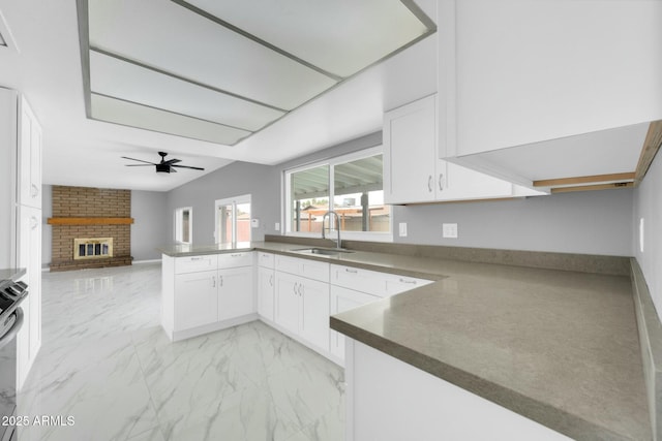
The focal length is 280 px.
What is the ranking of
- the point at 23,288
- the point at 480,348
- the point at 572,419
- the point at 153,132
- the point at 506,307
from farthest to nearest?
1. the point at 153,132
2. the point at 23,288
3. the point at 506,307
4. the point at 480,348
5. the point at 572,419

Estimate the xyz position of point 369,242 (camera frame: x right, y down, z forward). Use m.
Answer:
(0.39, 0.22, 2.82)

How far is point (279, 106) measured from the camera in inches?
87.5

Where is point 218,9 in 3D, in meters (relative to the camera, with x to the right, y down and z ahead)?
(-0.49, -0.91, 1.23)

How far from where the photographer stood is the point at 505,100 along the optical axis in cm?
51

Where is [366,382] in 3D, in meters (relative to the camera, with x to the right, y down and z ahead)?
(0.10, 0.47, 0.81)

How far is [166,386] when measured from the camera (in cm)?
201

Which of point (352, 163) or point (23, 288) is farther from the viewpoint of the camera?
point (352, 163)

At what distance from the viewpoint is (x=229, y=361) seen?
92.4 inches

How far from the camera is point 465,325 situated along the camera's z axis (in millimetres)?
801

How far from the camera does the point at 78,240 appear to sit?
25.8 ft

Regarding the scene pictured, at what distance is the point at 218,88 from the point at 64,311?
3.87 m

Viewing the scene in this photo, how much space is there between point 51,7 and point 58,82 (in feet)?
2.75

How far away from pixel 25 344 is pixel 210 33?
2.56m

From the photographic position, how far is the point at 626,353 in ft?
2.02

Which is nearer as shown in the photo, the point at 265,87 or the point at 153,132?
the point at 265,87

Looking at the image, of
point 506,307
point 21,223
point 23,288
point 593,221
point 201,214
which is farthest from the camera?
point 201,214

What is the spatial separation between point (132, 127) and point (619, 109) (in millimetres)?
3350

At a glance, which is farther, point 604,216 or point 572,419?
point 604,216

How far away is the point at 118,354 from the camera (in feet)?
8.19

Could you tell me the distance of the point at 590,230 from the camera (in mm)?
1621

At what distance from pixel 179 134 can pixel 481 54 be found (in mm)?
3057

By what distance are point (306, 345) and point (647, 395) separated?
2.43m
